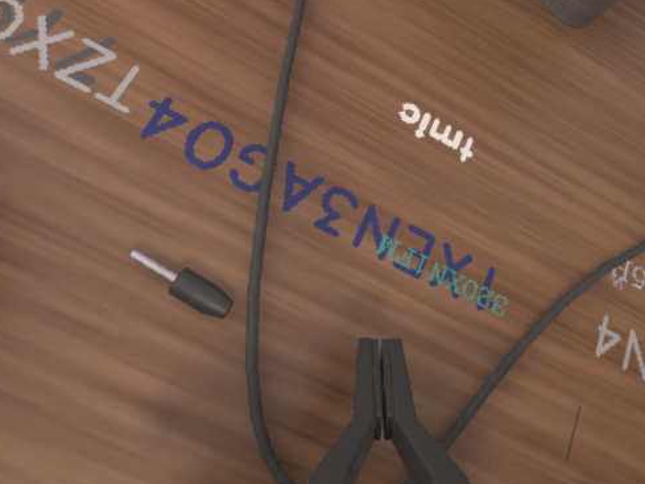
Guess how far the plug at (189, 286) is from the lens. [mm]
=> It's about 154mm away.
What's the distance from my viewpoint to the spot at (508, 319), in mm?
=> Maybe 185mm.
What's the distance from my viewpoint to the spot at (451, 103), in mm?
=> 210mm, roughly.
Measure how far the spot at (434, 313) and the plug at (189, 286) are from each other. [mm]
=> About 95mm apart.
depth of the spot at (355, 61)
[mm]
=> 206mm from the camera.
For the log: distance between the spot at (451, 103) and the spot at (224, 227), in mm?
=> My estimate is 119mm.
